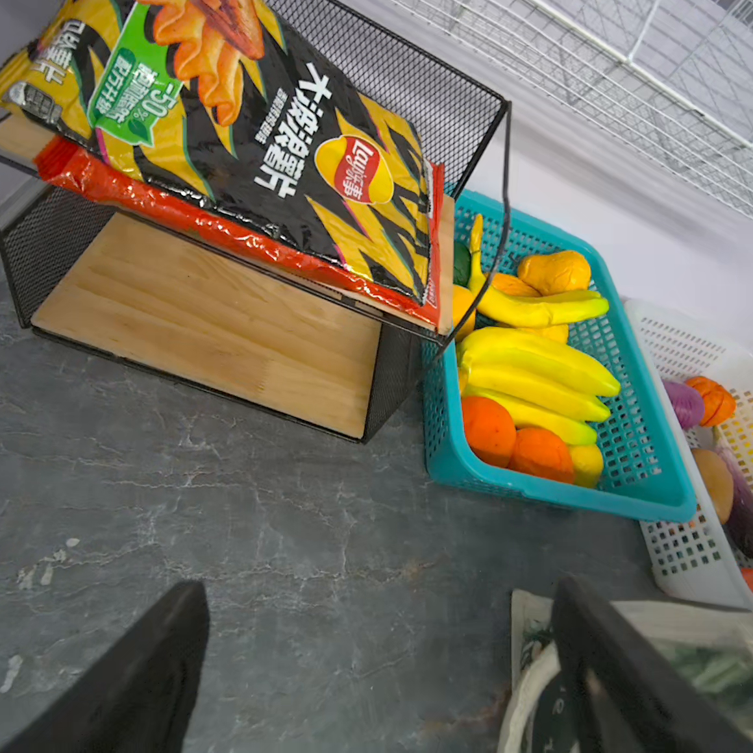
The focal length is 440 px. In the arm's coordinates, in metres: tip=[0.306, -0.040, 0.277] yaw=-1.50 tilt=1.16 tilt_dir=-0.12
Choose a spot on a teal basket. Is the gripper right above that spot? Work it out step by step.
Teal basket: at (646, 486)
Going straight down, the gripper lands at: (204, 684)
Error right in the image ~ 0.382 m
Error up in the image ~ 0.151 m
Image right, in the arm's axes = (cos(yaw), sin(yaw)) = (cos(-1.50), sin(-1.50)) = (0.071, -0.997)
Image up, in the arm's axes = (-sin(yaw), cos(yaw)) = (0.997, 0.071)
Move = error right * image right + error up * image up = 0.382 * (0.071, -0.997) + 0.151 * (0.997, 0.071) = (0.178, -0.370) m
New position = tip + move = (0.306, -0.040) + (0.178, -0.370) = (0.484, -0.410) m
Length of the move = sqrt(0.178**2 + (-0.370)**2) = 0.411 m
Lined up (within 0.02 m)? 0.411 >= 0.02, so no
